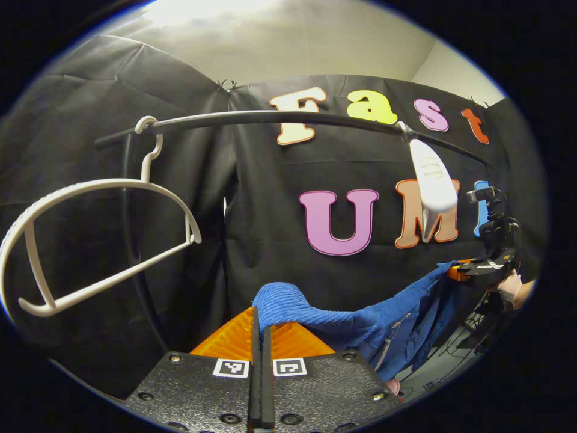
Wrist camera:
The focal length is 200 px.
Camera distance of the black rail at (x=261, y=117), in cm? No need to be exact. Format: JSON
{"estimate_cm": 18}
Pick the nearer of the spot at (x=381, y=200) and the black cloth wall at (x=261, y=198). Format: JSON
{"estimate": "spot at (x=381, y=200)"}
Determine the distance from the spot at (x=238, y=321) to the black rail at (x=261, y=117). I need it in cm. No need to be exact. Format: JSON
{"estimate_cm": 22}
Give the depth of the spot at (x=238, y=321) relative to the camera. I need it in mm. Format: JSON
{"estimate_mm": 109}
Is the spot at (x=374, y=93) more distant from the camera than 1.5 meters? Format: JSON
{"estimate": false}
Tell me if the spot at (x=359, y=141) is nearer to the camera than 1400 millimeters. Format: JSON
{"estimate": true}
